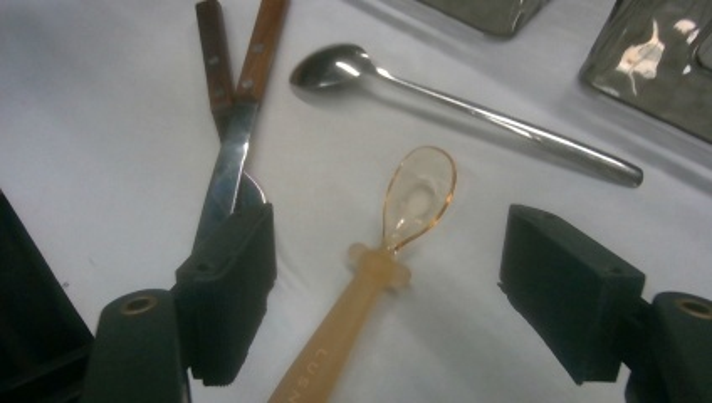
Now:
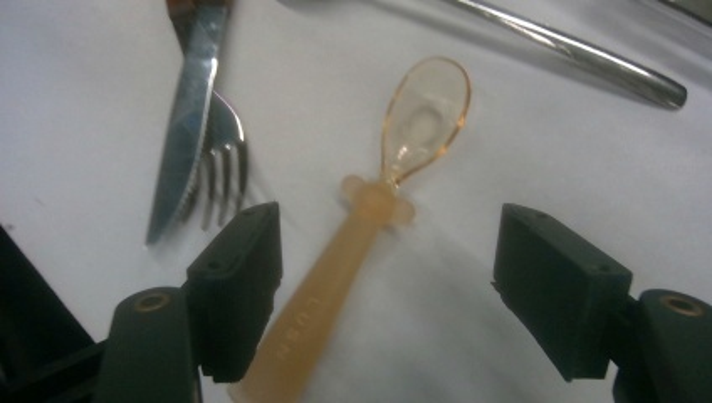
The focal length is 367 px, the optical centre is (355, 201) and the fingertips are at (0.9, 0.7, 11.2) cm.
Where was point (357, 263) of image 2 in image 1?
[360, 319]
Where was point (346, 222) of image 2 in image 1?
[352, 282]
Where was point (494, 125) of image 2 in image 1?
[479, 200]
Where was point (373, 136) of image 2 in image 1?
[376, 211]
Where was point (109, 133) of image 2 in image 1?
[155, 205]
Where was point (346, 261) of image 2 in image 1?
[351, 317]
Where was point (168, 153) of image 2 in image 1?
[203, 223]
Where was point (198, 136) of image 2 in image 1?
[230, 209]
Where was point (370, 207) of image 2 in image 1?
[372, 270]
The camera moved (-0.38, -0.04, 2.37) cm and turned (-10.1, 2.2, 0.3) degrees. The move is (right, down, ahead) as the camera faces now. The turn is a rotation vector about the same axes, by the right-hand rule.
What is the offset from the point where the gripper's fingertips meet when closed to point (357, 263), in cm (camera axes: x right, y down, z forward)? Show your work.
Same point in image 1: (360, 319)
Lens distortion: small
With the camera's turn undone = (360, 319) rotated by (10.1, -2.2, -0.3) degrees = (346, 251)
Parallax in y = 251 − 263 = -12 px
Pixels from centre = 251 − 201 = 50 px
Depth = (focal length × move down − pixels from centre × move ahead) ÷ parallax = (367 × (-0.04) − 50 × 2.37) ÷ (-12) = (-14.68 − 118.5) ÷ (-12) = -133.18 ÷ (-12) = 11.1 cm
Right of the camera = (x − centre x) × depth ÷ focal length = (357 − 355) × 11.1 ÷ 367 = 0.1 cm
Down from the camera = (y − centre y) × depth ÷ focal length = (263 − 201) × 11.1 ÷ 367 = 1.9 cm
Offset = (right, down, depth) − fingertips = (0.1, 1.9, 11.1) − (0.9, 0.7, 11.2) = (-0.8, 1.2, -0.1) cm
If I closed now, would that point be between the fingertips? maybe
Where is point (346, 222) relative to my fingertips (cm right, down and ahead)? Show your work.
Same point in image 1: (352, 282)
Lens distortion: small
With the camera's turn undone = (352, 282) rotated by (10.1, -2.2, -0.3) degrees = (338, 216)
Parallax in x = 338 − 346 = -8 px, too small to triangulate
Estimated depth ≈ 12.4 cm
Right of the camera = (x − centre x) × depth ÷ focal length = (346 − 355) × 12.4 ÷ 367 = -0.3 cm
Down from the camera = (y − centre y) × depth ÷ focal length = (222 − 201) × 12.4 ÷ 367 = 0.7 cm
Offset = (right, down, depth) − fingertips = (-0.3, 0.7, 12.4) − (0.9, 0.7, 11.2) = (-1.2, 0.0, 1.2) cm
If I closed now, would that point be between the fingertips? maybe
